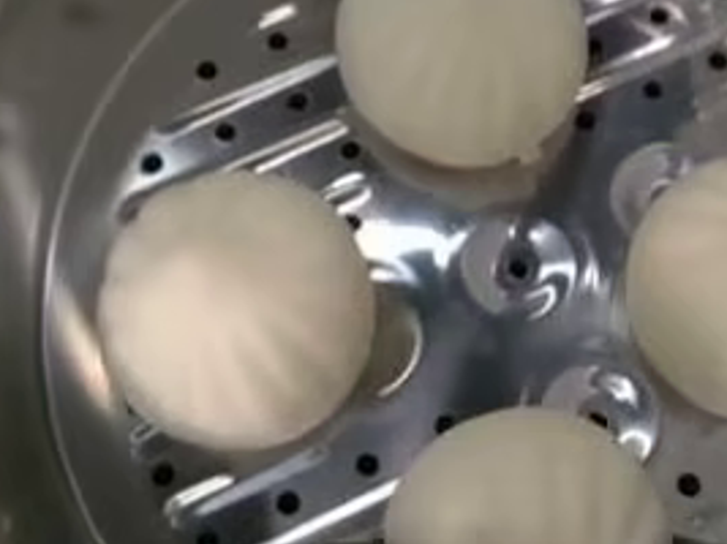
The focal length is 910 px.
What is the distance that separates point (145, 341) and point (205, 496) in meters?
0.051

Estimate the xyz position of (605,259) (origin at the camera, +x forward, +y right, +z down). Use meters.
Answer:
(0.269, 0.074, -0.004)

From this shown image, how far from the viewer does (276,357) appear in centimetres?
23.8

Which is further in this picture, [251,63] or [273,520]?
[251,63]

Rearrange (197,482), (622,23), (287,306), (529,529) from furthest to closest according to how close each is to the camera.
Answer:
(622,23) → (197,482) → (287,306) → (529,529)

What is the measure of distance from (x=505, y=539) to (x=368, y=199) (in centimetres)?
11.6

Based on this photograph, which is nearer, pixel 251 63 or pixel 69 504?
pixel 69 504

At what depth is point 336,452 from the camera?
0.260 meters

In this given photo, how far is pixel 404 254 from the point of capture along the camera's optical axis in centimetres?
27.8

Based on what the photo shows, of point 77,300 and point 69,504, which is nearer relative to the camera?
point 69,504

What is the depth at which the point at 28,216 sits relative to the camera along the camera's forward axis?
0.266 m

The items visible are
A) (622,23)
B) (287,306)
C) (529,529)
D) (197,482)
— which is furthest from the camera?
(622,23)

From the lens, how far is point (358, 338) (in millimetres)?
249

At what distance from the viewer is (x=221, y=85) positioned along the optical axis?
30.2cm

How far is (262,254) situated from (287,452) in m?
0.060

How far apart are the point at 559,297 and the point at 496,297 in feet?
0.062

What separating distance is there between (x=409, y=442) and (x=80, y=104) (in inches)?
5.43

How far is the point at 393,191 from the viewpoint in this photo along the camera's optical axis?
11.20 inches

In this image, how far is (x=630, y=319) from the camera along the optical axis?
0.836 ft

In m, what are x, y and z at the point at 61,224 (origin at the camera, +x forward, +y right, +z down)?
(0.276, -0.086, -0.013)

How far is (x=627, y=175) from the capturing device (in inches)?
10.88

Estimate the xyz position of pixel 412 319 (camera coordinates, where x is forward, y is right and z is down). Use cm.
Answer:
(27.1, 1.5, 1.5)

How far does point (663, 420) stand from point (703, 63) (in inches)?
4.57
